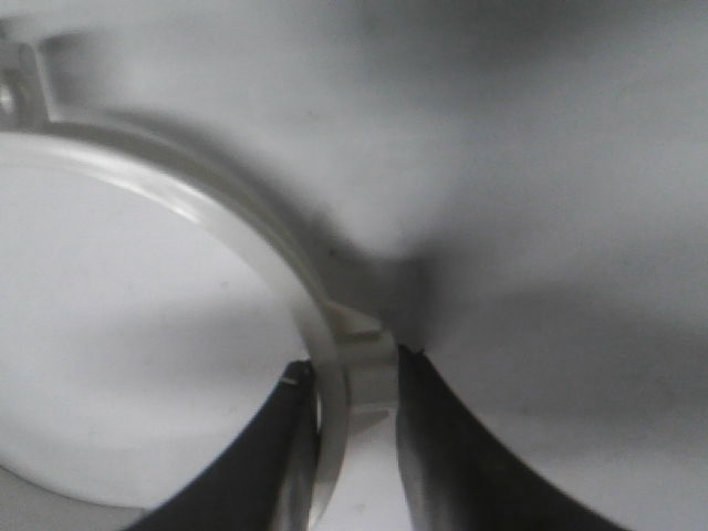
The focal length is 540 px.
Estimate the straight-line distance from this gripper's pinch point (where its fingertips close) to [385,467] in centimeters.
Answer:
4.1

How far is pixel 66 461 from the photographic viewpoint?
0.493ft

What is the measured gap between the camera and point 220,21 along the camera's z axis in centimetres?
11.3

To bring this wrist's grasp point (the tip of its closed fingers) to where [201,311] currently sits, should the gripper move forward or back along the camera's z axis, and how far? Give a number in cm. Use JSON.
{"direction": "forward", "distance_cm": 1.9}

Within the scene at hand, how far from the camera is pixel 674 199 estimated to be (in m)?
0.12

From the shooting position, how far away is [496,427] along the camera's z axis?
14.1cm

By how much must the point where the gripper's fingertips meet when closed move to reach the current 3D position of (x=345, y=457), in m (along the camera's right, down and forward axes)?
(-0.004, 0.023, 0.031)

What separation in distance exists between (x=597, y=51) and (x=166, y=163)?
88 mm

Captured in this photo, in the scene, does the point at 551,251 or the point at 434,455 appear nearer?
the point at 434,455

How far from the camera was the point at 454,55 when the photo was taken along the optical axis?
0.11 metres

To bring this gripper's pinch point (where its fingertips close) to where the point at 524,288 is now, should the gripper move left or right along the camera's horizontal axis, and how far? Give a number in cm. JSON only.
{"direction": "right", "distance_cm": 3.8}

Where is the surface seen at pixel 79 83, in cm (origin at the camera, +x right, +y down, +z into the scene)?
(-5.9, -3.7, 11.9)

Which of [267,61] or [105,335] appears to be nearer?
[267,61]

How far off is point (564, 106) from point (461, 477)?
80mm

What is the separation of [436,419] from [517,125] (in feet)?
0.21

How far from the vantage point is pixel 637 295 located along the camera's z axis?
5.00 inches

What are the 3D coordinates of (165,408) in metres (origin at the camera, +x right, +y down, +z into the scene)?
(-0.049, 0.041, 0.145)

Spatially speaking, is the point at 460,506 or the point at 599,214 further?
the point at 599,214

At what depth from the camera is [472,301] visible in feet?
0.43

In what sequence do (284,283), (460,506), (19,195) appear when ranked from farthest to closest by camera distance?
(19,195) > (284,283) > (460,506)

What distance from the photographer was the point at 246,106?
0.389ft

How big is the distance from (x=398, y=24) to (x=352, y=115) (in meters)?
0.02

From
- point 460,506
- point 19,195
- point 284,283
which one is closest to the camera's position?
point 460,506

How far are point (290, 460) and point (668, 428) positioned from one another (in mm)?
108

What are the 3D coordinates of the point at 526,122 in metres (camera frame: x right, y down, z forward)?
(0.037, -0.028, 0.116)

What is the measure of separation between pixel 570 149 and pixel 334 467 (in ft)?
0.27

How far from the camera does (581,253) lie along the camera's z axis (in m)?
0.12
